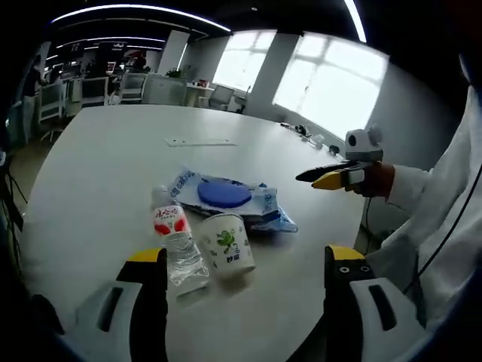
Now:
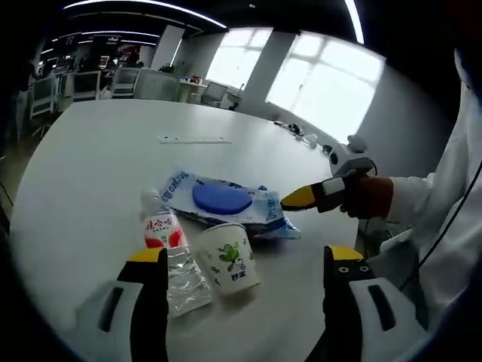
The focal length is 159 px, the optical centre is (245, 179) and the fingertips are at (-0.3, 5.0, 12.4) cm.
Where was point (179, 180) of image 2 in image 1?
[186, 178]
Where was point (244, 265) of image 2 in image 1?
[238, 249]
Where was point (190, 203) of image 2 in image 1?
[195, 198]
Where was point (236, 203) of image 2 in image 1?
[237, 198]
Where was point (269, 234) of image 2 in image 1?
[265, 226]
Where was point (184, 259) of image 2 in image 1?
[186, 241]
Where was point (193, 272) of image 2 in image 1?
[193, 253]
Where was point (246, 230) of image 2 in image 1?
[244, 221]
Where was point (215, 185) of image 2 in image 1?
[218, 182]
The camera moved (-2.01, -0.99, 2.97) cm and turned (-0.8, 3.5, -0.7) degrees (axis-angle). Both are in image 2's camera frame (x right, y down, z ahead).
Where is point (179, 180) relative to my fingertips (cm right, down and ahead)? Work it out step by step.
In image 1: (186, 178)
Lens distortion: small
With the camera's turn undone = (186, 178) rotated by (0.8, -3.5, 0.7) degrees = (175, 175)
Disparity in y = 175 - 180 = -5 px, too small to triangulate
Depth ~ 29.0 cm
Right of the camera ~ -12.9 cm
Down from the camera ~ 0.1 cm
From the fingertips = (right, down, depth) - fingertips = (-12.9, 0.1, 29.0) - (-0.3, 5.0, 12.4) = (-12.6, -4.9, 16.6) cm
If I closed now, would that point be between the fingertips? no
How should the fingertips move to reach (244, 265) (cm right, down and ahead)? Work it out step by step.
In image 1: (238, 249)
Lens distortion: too large to triangulate
Depth ~ 16.1 cm
Right of the camera ~ -0.2 cm
Down from the camera ~ 9.6 cm
From the fingertips = (right, down, depth) - fingertips = (-0.2, 9.6, 16.1) - (-0.3, 5.0, 12.4) = (0.1, 4.6, 3.7) cm
If I closed now, would that point be between the fingertips? no
